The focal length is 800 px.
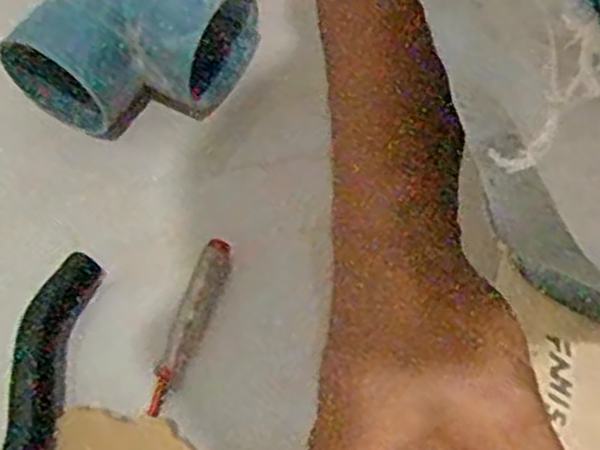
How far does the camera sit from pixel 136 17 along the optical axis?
0.483 metres

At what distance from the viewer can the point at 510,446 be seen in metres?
0.235

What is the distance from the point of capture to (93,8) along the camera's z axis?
48.2cm

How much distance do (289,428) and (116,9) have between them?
265 millimetres

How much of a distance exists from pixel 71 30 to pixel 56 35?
0.044 ft

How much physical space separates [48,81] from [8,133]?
0.188ft

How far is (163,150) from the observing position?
53.5cm

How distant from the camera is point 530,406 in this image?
9.35 inches

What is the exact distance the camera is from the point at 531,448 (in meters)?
0.235

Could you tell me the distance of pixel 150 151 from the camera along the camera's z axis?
536 mm

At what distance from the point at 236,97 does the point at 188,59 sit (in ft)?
0.268

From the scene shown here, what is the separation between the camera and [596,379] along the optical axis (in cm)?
37.9

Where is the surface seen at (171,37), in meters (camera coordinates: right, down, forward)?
(-0.076, -0.111, 0.468)

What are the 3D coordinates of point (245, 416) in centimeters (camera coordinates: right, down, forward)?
(-2.9, 10.2, 45.4)

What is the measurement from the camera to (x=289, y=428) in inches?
17.74

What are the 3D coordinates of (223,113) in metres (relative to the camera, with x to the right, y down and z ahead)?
(-0.052, -0.077, 0.547)
